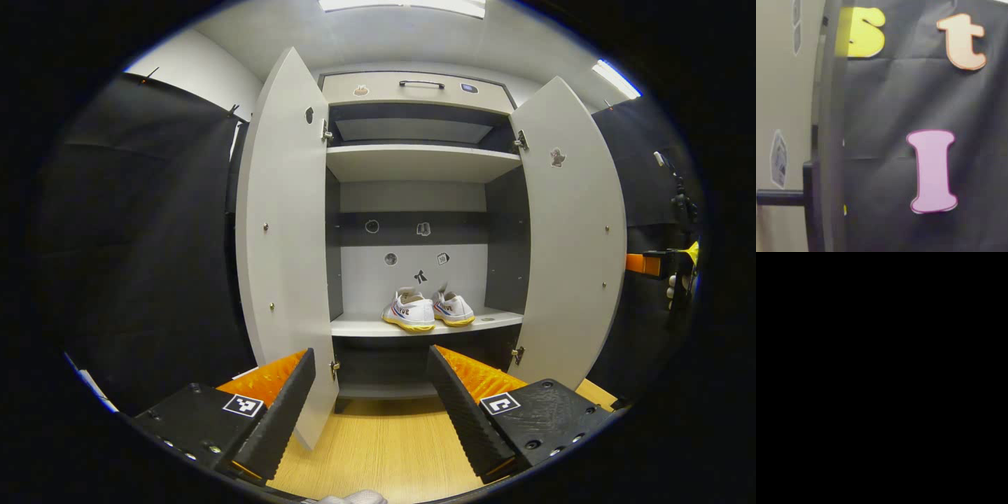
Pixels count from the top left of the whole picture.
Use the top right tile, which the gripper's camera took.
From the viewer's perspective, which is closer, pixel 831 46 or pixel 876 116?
pixel 831 46

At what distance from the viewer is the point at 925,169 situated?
36.19 inches

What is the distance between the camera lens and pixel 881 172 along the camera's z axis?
0.923 meters

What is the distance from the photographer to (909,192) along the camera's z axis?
0.910m

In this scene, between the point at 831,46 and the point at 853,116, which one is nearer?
the point at 831,46

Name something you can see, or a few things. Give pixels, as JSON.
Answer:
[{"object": "dark handle", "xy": [781, 197]}]

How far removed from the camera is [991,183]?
91.4cm

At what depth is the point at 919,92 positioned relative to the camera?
967 mm

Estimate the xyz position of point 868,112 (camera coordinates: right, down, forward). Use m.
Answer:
(-0.049, -0.055, 0.964)

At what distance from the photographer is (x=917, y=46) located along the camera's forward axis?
100.5 cm

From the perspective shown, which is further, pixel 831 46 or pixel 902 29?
pixel 902 29

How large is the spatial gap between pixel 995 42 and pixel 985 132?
16.96 inches

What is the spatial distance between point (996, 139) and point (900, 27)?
2.024 ft

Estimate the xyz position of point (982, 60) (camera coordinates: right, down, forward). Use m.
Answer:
(0.380, -0.301, 0.985)

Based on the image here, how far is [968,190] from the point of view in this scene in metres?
0.914

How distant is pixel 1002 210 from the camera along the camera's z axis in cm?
88.9

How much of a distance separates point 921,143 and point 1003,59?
1.672 feet

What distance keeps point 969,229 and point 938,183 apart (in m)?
0.234
